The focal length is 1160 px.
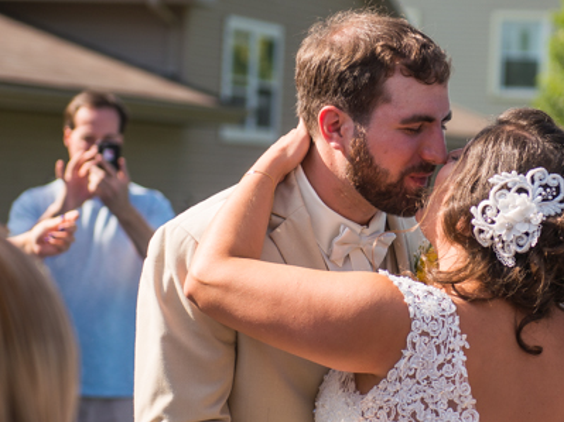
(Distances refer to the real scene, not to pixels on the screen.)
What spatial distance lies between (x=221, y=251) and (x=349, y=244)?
0.32 meters

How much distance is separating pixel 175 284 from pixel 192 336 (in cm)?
11

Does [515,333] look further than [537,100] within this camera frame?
No

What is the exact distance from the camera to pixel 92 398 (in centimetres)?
480

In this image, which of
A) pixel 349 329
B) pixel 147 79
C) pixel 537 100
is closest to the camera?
pixel 349 329

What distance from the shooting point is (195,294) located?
2128 mm

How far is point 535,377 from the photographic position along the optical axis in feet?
6.64

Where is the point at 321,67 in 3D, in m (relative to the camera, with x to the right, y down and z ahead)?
(0.08, -0.28, 2.29)

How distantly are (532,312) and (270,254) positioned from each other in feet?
1.80

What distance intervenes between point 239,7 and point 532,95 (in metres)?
9.34

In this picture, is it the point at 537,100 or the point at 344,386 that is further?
the point at 537,100

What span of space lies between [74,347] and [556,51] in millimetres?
21099

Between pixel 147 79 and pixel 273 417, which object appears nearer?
pixel 273 417

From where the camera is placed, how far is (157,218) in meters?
5.05

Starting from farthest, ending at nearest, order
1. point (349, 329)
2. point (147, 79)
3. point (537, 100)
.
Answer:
point (537, 100) → point (147, 79) → point (349, 329)

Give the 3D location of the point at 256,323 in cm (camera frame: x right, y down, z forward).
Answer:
(-4, 20, 202)

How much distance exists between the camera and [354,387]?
2.09 metres

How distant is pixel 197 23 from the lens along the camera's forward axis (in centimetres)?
1679

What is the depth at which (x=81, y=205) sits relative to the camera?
465 centimetres

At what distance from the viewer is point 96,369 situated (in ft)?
15.7

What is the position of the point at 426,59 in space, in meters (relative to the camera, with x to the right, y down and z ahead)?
(0.28, -0.29, 2.25)

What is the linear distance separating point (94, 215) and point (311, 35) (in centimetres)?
276

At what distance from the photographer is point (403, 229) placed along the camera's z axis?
2.53m
